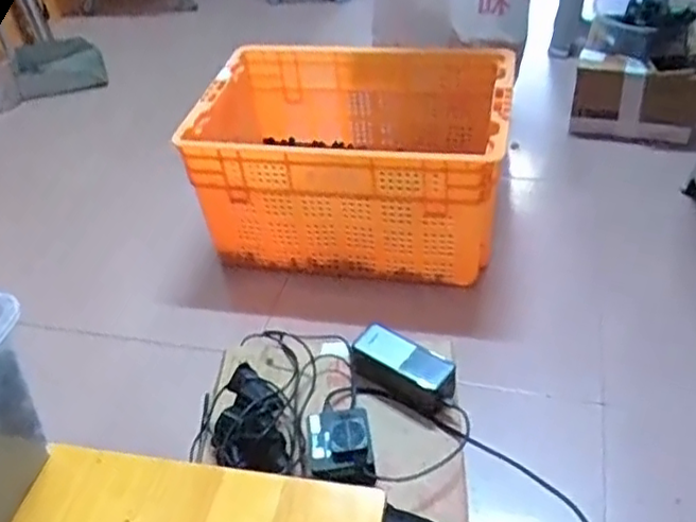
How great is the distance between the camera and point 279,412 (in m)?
0.840

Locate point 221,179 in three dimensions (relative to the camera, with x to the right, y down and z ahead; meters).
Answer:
(-0.231, -0.148, 1.272)

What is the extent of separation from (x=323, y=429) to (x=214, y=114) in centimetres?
74.4

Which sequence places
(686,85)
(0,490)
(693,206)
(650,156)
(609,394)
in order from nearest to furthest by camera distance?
(0,490) → (609,394) → (693,206) → (650,156) → (686,85)

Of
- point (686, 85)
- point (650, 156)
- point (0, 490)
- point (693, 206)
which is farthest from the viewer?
point (686, 85)

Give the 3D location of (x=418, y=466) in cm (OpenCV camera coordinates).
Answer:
(7.9, 22.9, 77.8)

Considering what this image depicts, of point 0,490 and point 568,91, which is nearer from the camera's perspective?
point 0,490

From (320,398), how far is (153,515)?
407 millimetres

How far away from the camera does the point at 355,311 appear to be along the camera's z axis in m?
1.411

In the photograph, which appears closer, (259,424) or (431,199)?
(259,424)

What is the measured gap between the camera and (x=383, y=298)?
4.523 ft

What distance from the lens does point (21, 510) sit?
0.513 meters

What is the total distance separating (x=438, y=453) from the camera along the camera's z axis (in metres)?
0.797

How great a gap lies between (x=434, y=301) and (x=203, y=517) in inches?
36.09

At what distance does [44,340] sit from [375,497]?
3.171ft

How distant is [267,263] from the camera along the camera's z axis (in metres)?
1.396

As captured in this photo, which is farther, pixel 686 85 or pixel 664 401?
pixel 686 85

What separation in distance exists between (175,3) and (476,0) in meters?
1.426

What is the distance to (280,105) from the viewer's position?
1.618 metres

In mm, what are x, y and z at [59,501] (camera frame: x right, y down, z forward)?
(-212, 176, 512)

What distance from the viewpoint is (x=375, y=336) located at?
87.4 centimetres

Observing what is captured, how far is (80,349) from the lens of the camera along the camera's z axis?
1278 millimetres

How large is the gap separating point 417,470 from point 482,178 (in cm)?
54.2
